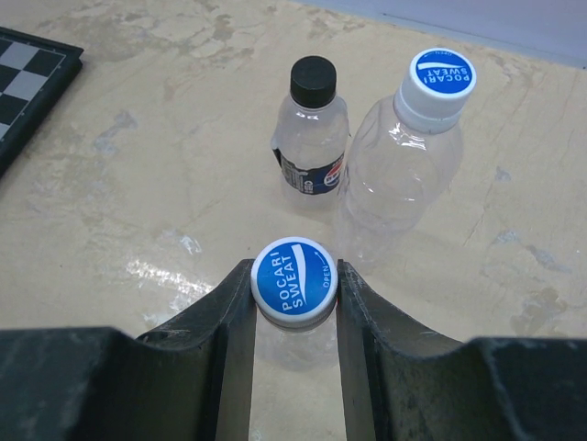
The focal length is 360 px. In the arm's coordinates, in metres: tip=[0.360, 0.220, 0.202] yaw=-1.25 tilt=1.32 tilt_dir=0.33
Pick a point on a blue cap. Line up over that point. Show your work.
Blue cap: at (294, 276)
Spot straight below the gripper: (297, 269)
Offset right in the picture ≈ 0.000 m
Offset up in the picture ≈ -0.010 m
Picture right, in the arm's axes = (cos(yaw), sin(yaw)) = (cos(-1.25), sin(-1.25)) = (0.315, -0.949)
Picture up, in the arm's axes = (-sin(yaw), cos(yaw)) = (0.949, 0.315)
Move = offset right × picture right + offset up × picture up = 0.000 × (0.315, -0.949) + (-0.010) × (0.949, 0.315) = (-0.009, -0.003) m
Goal = tip + move = (0.360, 0.220) + (-0.009, -0.003) = (0.351, 0.217) m
Distance to move = √((-0.009)² + (-0.003)²) = 0.009 m
Lined up before moving (within 0.02 m)? 0.009 < 0.02, so yes
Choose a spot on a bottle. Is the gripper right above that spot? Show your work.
Bottle: at (404, 155)
Spot straight below the gripper: (297, 269)
Offset right in the picture ≈ 0.054 m
Offset up in the picture ≈ 0.064 m
Picture right, in the arm's axes = (cos(yaw), sin(yaw)) = (cos(-1.25), sin(-1.25)) = (0.315, -0.949)
Picture up, in the arm's axes = (-sin(yaw), cos(yaw)) = (0.949, 0.315)
Move = offset right × picture right + offset up × picture up = 0.054 × (0.315, -0.949) + 0.064 × (0.949, 0.315) = (0.078, -0.031) m
Goal = tip + move = (0.360, 0.220) + (0.078, -0.031) = (0.438, 0.189) m
Distance to move = √(0.078² + (-0.031)²) = 0.084 m
Lined up (within 0.02 m)? 0.084 ≥ 0.02, so no
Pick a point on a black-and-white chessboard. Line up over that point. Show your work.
Black-and-white chessboard: at (39, 68)
Spot straight below the gripper: (297, 269)
Offset right in the picture ≈ -0.304 m
Offset up in the picture ≈ 0.292 m
Picture right, in the arm's axes = (cos(yaw), sin(yaw)) = (cos(-1.25), sin(-1.25)) = (0.315, -0.949)
Picture up, in the arm's axes = (-sin(yaw), cos(yaw)) = (0.949, 0.315)
Move = offset right × picture right + offset up × picture up = -0.304 × (0.315, -0.949) + 0.292 × (0.949, 0.315) = (0.181, 0.380) m
Goal = tip + move = (0.360, 0.220) + (0.181, 0.380) = (0.541, 0.600) m
Distance to move = √(0.181² + 0.380²) = 0.421 m
Lined up before moving (within 0.02 m)? 0.421 ≥ 0.02, so no
